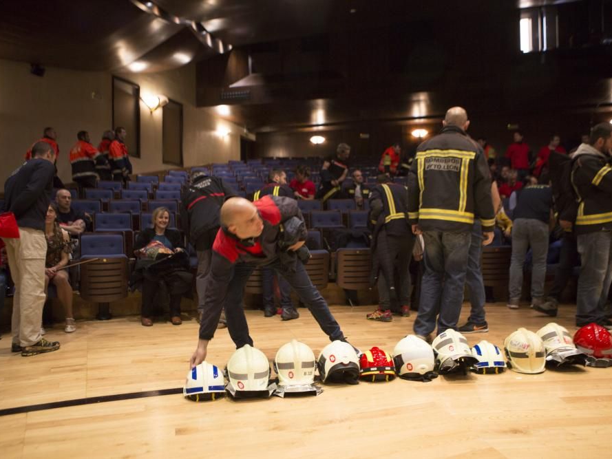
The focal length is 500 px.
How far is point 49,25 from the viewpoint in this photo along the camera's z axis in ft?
25.0

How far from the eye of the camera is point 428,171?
318 cm

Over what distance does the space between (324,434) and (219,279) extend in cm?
89

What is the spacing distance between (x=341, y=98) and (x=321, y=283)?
894cm

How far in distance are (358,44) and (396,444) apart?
42.3ft

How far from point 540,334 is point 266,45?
42.9 feet

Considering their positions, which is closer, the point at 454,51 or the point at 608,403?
the point at 608,403

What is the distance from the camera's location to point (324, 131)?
1619 centimetres

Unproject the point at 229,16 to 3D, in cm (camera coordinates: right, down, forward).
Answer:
(-159, -442, 1051)

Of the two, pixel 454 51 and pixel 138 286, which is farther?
pixel 454 51

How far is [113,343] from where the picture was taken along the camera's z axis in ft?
11.9

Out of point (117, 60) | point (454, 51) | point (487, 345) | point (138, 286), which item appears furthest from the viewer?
point (454, 51)

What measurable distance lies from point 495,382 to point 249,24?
10315 millimetres

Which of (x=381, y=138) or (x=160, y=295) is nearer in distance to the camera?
(x=160, y=295)

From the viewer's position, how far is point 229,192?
13.7 feet

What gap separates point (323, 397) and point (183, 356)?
1172mm

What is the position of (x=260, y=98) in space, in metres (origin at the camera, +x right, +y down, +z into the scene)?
(-1.20, -3.48, 13.38)

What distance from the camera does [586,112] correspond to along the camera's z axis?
1322cm

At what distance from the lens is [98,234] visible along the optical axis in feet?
15.6

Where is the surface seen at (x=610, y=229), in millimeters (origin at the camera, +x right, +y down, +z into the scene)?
(2130, 0, 3492)

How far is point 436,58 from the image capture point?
12.8m

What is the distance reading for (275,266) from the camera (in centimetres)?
274

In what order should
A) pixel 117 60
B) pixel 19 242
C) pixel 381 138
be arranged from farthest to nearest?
pixel 381 138, pixel 117 60, pixel 19 242
